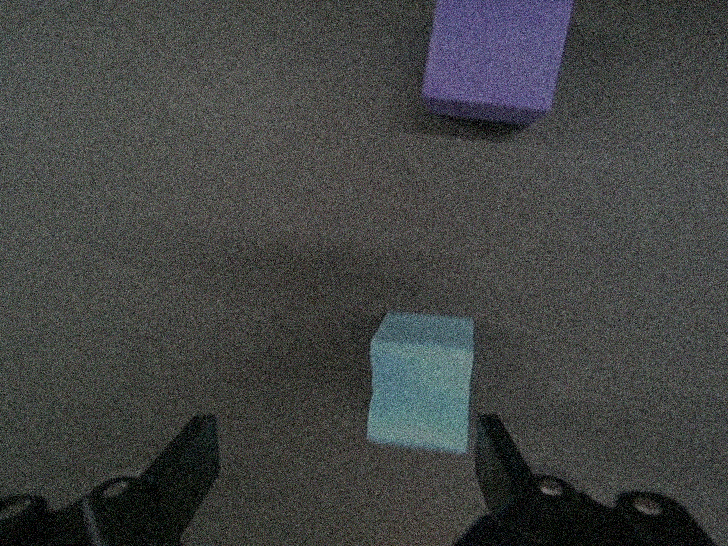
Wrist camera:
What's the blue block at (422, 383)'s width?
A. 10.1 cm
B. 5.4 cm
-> B
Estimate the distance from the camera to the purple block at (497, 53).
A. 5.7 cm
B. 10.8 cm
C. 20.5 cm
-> C
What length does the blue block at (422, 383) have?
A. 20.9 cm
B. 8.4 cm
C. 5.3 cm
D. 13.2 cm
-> B
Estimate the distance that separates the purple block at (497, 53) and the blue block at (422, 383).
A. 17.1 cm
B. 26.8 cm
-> A
